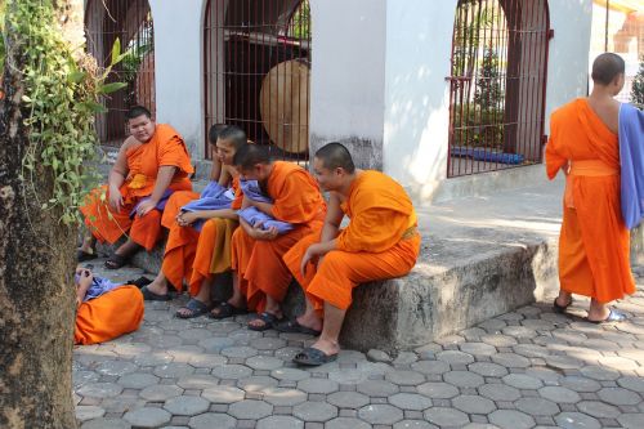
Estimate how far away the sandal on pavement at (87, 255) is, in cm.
666.8
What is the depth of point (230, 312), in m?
5.219
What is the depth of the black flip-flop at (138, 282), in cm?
581.6
